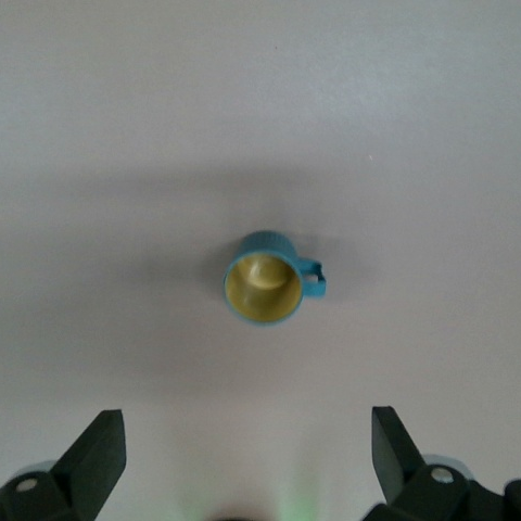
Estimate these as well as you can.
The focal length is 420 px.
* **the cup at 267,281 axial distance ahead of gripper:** 0.357 m.
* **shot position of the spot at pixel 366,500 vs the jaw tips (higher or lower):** Lower.
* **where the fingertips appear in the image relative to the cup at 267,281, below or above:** Below.
